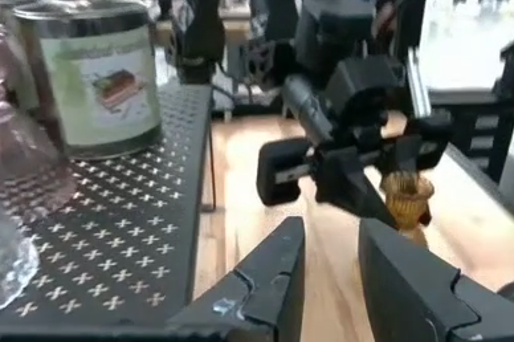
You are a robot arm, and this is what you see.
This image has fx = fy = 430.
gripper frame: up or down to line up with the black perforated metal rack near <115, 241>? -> Down
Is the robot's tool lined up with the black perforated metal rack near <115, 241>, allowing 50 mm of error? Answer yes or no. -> No
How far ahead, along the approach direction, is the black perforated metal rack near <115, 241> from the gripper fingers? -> 84 mm
